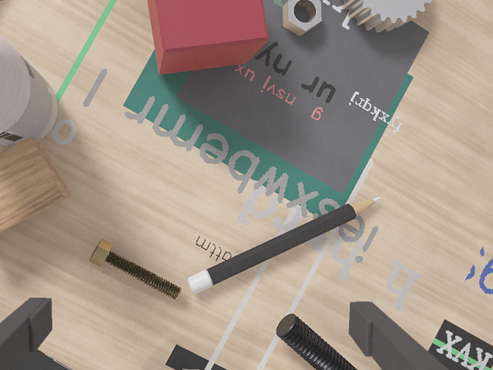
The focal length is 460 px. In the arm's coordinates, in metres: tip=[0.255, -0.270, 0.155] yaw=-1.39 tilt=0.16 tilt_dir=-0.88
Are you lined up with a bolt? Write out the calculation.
Bolt: at (132, 269)
Where the gripper would land: (172, 252)
Offset right in the image ≈ -0.023 m
Offset up in the image ≈ -0.008 m
Image right, in the arm's axes = (cos(yaw), sin(yaw)) = (cos(-1.39), sin(-1.39)) = (0.180, -0.984)
Image up, in the arm's axes = (-sin(yaw), cos(yaw)) = (0.984, 0.180)
Move = offset right · image right + offset up · image up = -0.023 · (0.180, -0.984) + (-0.008) · (0.984, 0.180) = (-0.012, 0.021) m
New position = tip + move = (0.255, -0.270) + (-0.012, 0.021) = (0.243, -0.249) m
Length of the move = √((-0.012)² + 0.021²) = 0.024 m
Lined up (within 0.02 m)? 0.024 ≥ 0.02, so no
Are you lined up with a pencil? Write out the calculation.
Pencil: at (277, 245)
Where the gripper would land: (172, 252)
Offset right in the image ≈ 0.059 m
Offset up in the image ≈ 0.005 m
Image right, in the arm's axes = (cos(yaw), sin(yaw)) = (cos(-1.39), sin(-1.39)) = (0.180, -0.984)
Image up, in the arm's axes = (-sin(yaw), cos(yaw)) = (0.984, 0.180)
Move = offset right · image right + offset up · image up = 0.059 · (0.180, -0.984) + 0.005 · (0.984, 0.180) = (0.016, -0.057) m
New position = tip + move = (0.255, -0.270) + (0.016, -0.057) = (0.271, -0.327) m
Length of the move = √(0.016² + (-0.057)²) = 0.059 m
Lined up (within 0.02 m)? 0.059 ≥ 0.02, so no
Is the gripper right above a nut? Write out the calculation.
Nut: at (294, 22)
Where the gripper would land: (172, 252)
Offset right in the image ≈ 0.066 m
Offset up in the image ≈ 0.130 m
Image right, in the arm's axes = (cos(yaw), sin(yaw)) = (cos(-1.39), sin(-1.39)) = (0.180, -0.984)
Image up, in the arm's axes = (-sin(yaw), cos(yaw)) = (0.984, 0.180)
Move = offset right · image right + offset up · image up = 0.066 · (0.180, -0.984) + 0.130 · (0.984, 0.180) = (0.140, -0.042) m
New position = tip + move = (0.255, -0.270) + (0.140, -0.042) = (0.395, -0.312) m
Length of the move = √(0.140² + (-0.042)²) = 0.146 m
Lined up (within 0.02 m)? 0.146 ≥ 0.02, so no
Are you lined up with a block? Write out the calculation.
Block: at (0, 192)
Where the gripper would land: (172, 252)
Offset right in the image ≈ -0.086 m
Offset up in the image ≈ 0.034 m
Image right, in the arm's axes = (cos(yaw), sin(yaw)) = (cos(-1.39), sin(-1.39)) = (0.180, -0.984)
Image up, in the arm's axes = (-sin(yaw), cos(yaw)) = (0.984, 0.180)
Move = offset right · image right + offset up · image up = -0.086 · (0.180, -0.984) + 0.034 · (0.984, 0.180) = (0.018, 0.091) m
New position = tip + move = (0.255, -0.270) + (0.018, 0.091) = (0.273, -0.179) m
Length of the move = √(0.018² + 0.091²) = 0.093 m
Lined up (within 0.02 m)? 0.093 ≥ 0.02, so no
